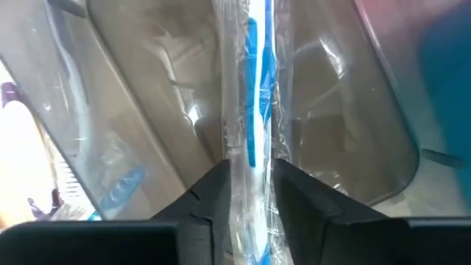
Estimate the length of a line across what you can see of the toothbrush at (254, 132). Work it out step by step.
Physical span ≈ 1.1 cm
Edge pixels: (245, 132), (270, 132)
Span in the image = 270 − 245 = 25 px
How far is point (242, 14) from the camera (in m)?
0.10
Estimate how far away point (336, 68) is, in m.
0.12
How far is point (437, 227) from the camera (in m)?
0.04
